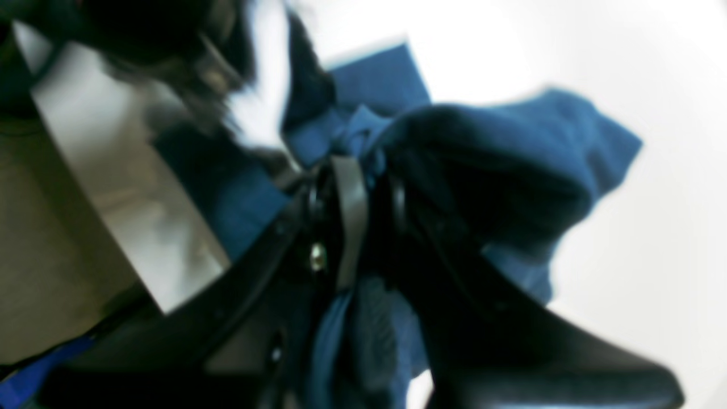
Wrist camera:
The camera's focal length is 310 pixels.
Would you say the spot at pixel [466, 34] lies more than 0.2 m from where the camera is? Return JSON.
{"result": true}
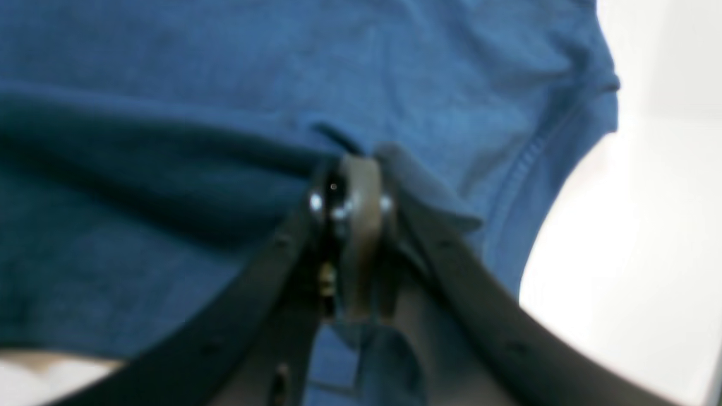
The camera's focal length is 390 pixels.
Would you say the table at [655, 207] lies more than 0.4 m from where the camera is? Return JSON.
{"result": false}
